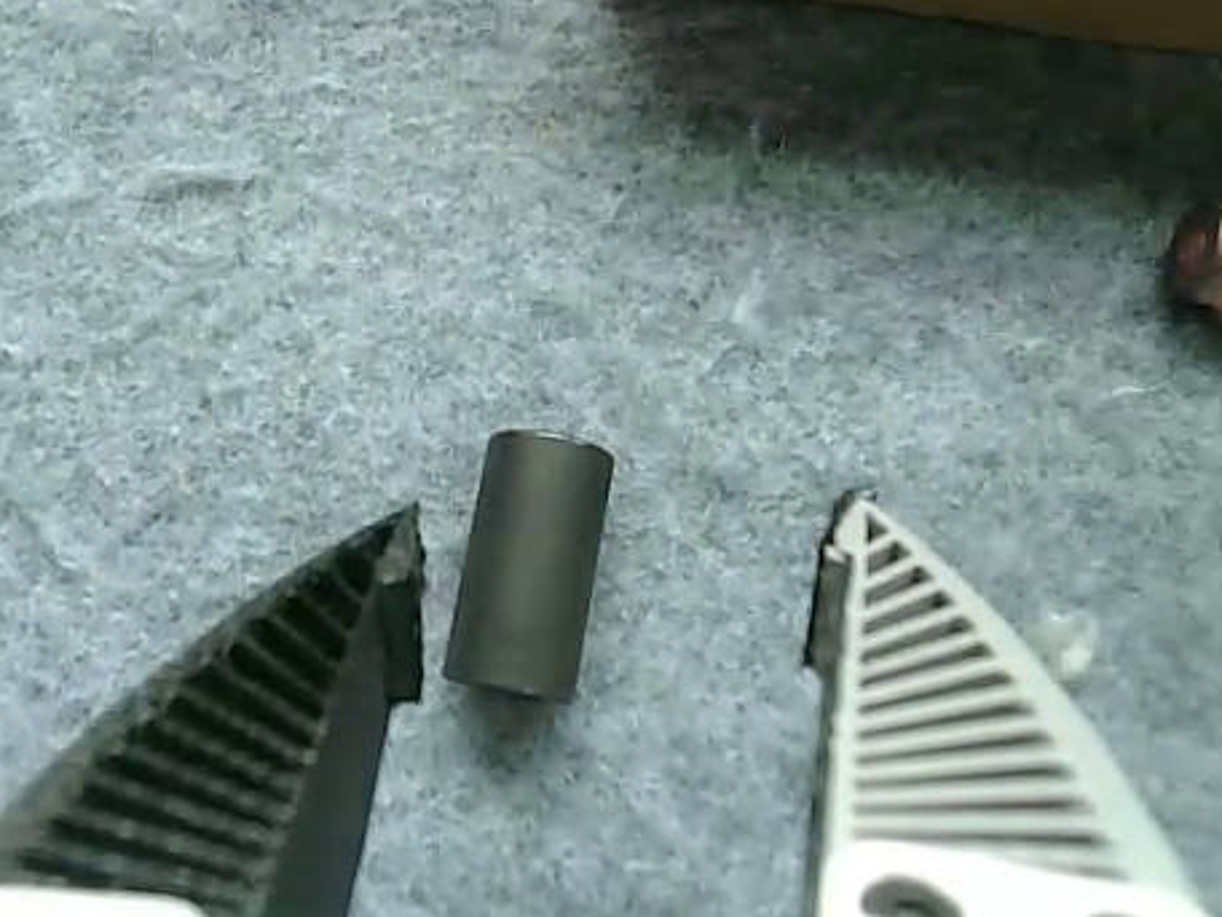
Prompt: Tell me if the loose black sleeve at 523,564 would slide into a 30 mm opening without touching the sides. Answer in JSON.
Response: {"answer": true}

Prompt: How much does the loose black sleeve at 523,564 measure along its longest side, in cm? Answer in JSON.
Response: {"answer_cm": 3.4}

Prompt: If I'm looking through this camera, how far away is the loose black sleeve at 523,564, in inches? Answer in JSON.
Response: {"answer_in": 6.2}

